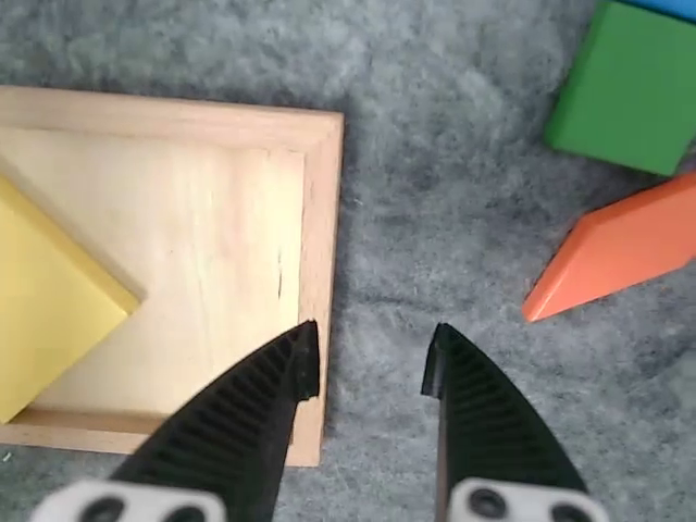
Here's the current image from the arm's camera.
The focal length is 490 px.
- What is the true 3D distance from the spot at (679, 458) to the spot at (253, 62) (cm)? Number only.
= 20.0
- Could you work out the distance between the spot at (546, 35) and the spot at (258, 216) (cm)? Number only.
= 9.4
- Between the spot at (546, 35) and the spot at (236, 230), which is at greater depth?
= spot at (236, 230)
